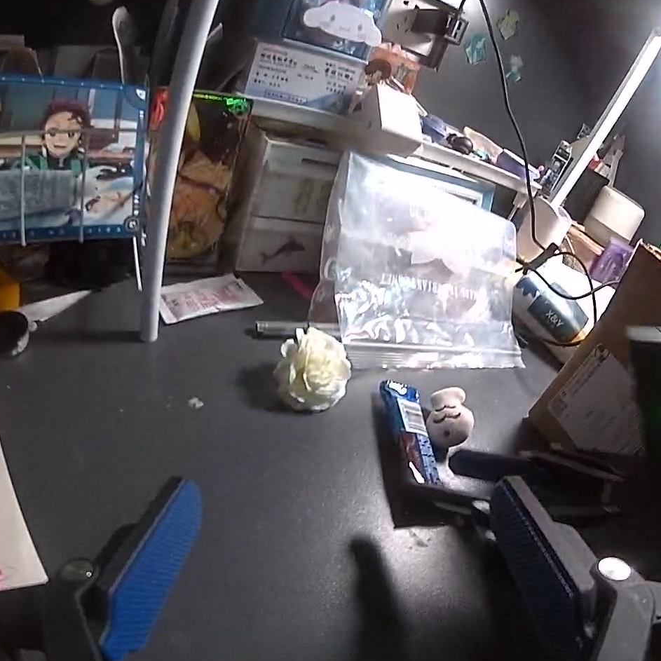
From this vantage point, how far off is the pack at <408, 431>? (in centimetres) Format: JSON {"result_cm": 27.2}
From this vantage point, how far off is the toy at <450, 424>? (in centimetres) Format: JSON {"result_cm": 28.4}
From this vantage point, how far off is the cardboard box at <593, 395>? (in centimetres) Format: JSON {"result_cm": 29.3}
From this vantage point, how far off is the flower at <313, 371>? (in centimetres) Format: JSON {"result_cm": 27.0}
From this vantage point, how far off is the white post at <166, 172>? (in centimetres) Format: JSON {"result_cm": 20.5}
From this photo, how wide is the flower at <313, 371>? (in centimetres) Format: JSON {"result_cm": 4.6}
